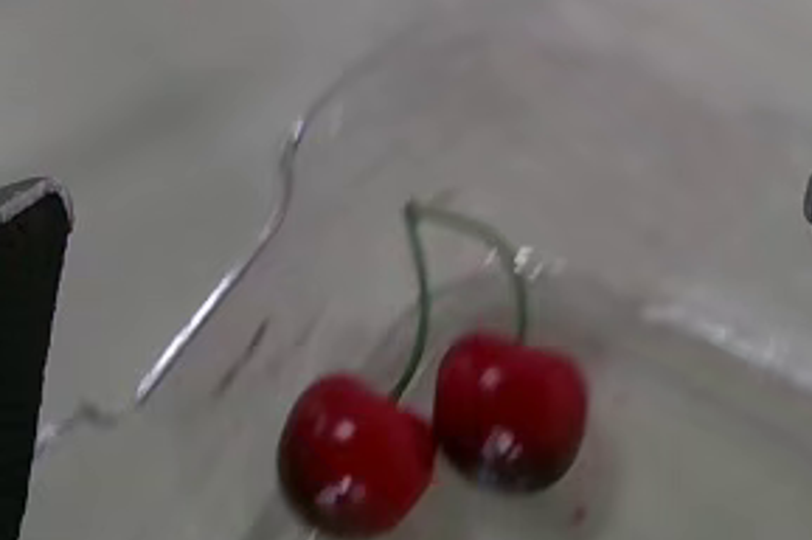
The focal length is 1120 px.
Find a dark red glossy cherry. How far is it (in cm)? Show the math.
Position in the image: (358, 457)
Edge pixels: (287, 421), (415, 503)
Size in pixels = √((415 − 287)² + (503 − 421)²) = 152 px
True size ≈ 2.9 cm
Distance from the camera = focal length × true size ÷ size in pixels = 1120 × 2.9 ÷ 152 = 21.4 cm
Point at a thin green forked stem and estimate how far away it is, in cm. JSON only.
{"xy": [420, 212], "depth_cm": 26.4}
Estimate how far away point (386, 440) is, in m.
0.214
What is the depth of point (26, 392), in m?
0.088
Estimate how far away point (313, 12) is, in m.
0.305
